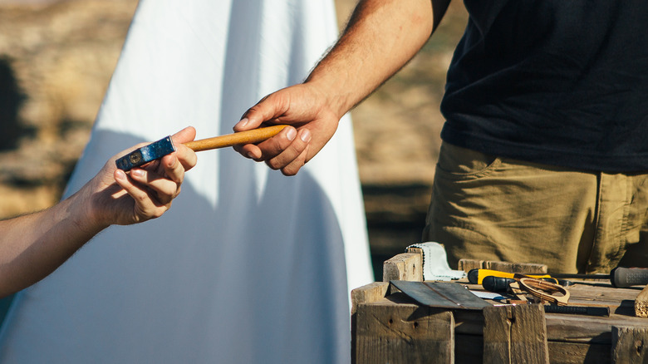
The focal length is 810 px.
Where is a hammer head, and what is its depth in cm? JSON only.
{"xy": [146, 154], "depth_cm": 100.9}
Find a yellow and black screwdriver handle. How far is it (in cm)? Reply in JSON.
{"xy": [490, 273], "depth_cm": 121.1}
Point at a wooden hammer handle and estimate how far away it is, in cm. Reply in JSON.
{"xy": [235, 139], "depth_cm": 110.0}
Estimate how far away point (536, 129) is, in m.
1.42
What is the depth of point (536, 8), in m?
1.37
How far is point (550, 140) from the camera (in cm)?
141.1
